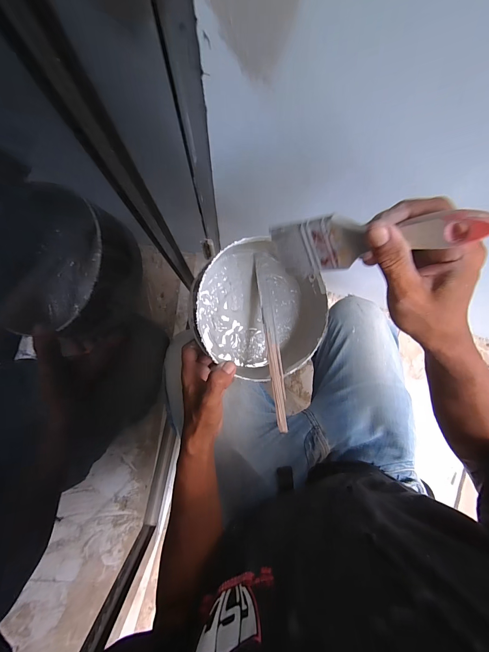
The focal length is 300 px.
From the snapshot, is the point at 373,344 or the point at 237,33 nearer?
the point at 237,33

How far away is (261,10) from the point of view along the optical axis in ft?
0.765

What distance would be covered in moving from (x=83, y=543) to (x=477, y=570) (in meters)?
0.865

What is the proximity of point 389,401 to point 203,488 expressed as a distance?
0.333 metres

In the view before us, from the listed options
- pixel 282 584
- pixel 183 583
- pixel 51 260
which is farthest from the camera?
pixel 51 260

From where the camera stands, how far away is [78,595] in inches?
28.75

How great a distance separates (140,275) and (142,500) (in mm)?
620

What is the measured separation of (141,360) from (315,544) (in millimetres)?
327

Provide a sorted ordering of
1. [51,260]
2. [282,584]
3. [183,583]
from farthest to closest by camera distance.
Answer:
1. [51,260]
2. [183,583]
3. [282,584]

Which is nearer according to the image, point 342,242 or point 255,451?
point 342,242

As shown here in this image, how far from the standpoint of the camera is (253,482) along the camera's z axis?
1.426 ft

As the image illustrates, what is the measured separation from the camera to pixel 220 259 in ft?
1.375

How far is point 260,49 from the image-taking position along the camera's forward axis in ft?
0.837

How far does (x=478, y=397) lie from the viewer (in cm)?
26.0

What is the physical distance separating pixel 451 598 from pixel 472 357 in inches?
7.08

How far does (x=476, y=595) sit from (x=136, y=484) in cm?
75.6

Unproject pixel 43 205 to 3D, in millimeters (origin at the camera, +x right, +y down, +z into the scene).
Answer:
(-254, -152, 418)

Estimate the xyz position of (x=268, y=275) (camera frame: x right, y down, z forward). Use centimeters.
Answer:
(3.6, -6.8, 41.9)

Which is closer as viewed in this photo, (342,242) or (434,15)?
(342,242)

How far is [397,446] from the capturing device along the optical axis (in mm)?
466

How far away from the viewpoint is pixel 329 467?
49.0cm

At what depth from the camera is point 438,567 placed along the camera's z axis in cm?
20.1

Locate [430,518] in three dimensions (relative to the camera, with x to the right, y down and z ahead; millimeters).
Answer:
(181, 187, 265)
